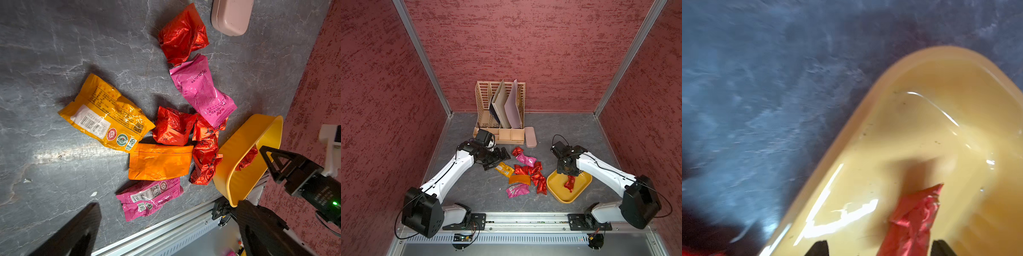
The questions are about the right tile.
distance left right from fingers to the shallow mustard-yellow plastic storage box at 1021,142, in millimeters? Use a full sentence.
The lateral move that lines the hand up with the shallow mustard-yellow plastic storage box at 1021,142 is 104 millimeters to the right.
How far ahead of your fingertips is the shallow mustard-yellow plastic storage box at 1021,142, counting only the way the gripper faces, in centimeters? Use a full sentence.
The gripper's remaining advance to be level with the shallow mustard-yellow plastic storage box at 1021,142 is 6.4 centimeters.
